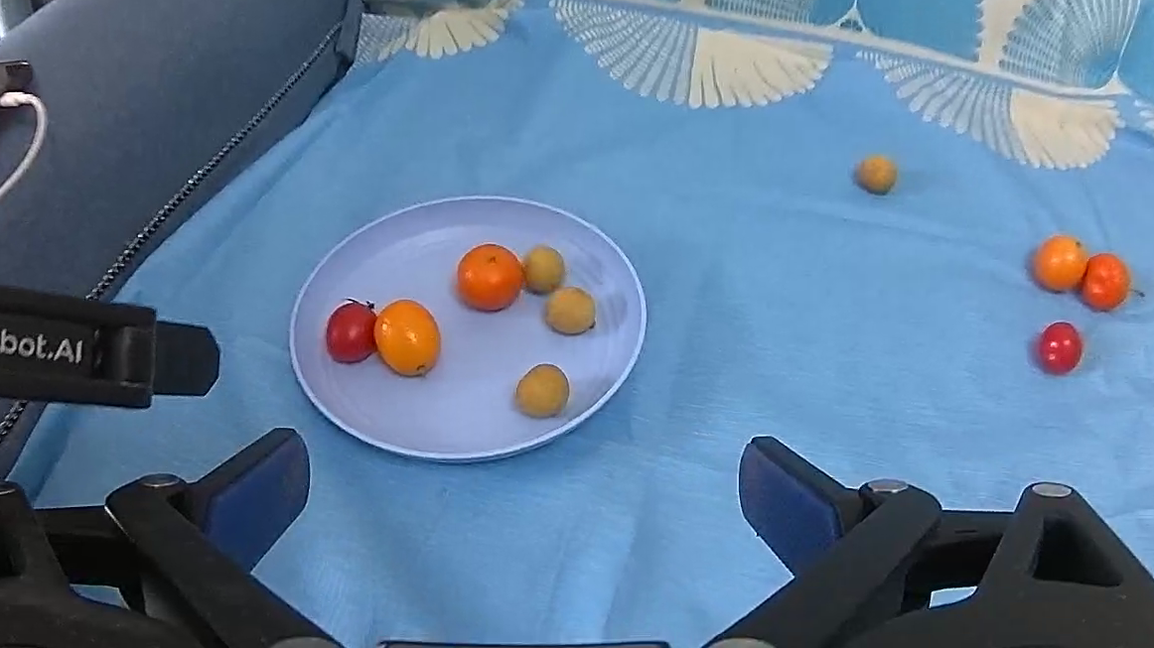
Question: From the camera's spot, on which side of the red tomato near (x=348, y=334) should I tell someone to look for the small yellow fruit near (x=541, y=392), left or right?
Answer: right

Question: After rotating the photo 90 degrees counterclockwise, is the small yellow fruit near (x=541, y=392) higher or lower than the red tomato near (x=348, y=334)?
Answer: higher

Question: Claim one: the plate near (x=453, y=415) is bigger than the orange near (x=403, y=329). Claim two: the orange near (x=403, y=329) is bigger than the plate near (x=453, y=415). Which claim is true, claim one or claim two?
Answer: claim one

